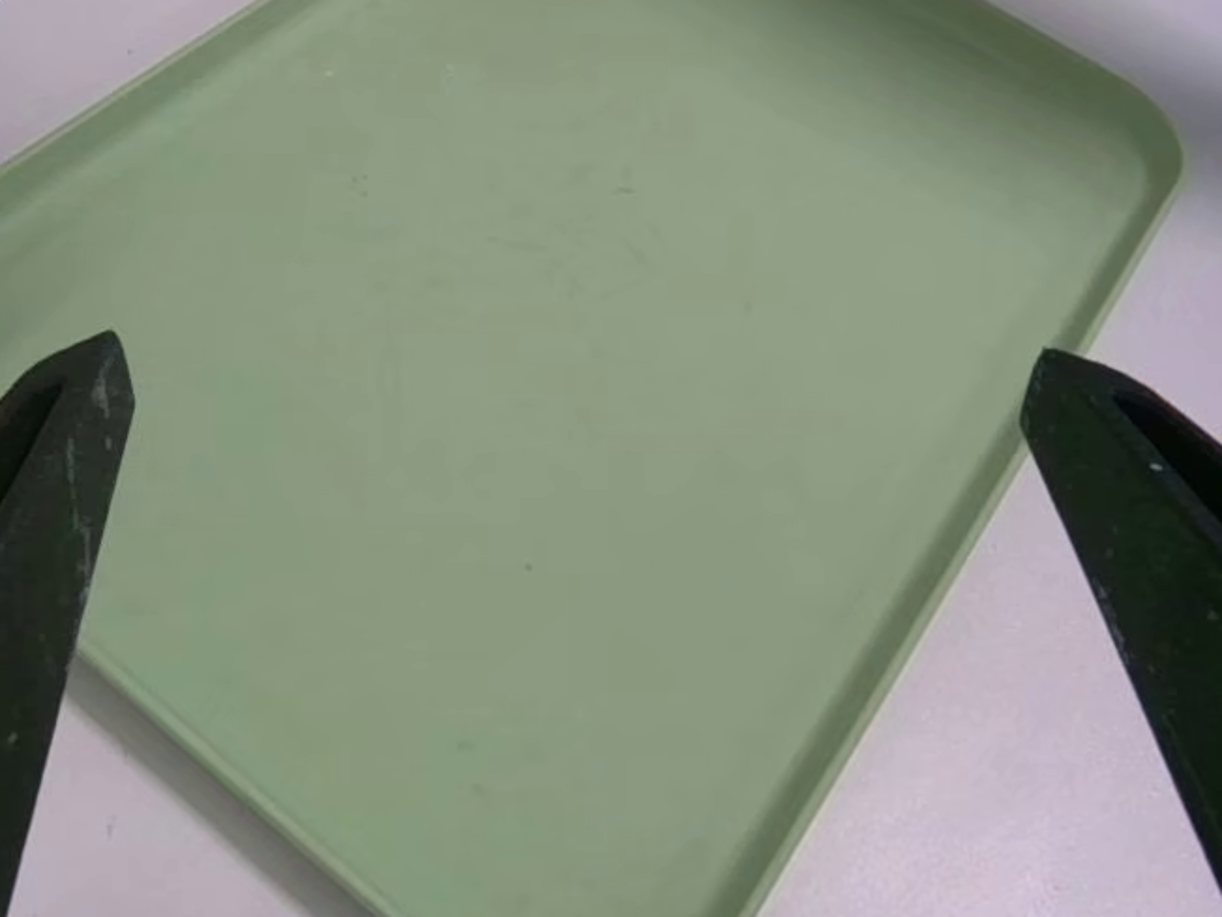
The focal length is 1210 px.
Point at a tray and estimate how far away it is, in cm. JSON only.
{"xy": [591, 237], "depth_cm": 36.7}
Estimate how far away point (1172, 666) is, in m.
0.097
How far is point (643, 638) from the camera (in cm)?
29.8
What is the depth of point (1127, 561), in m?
0.104
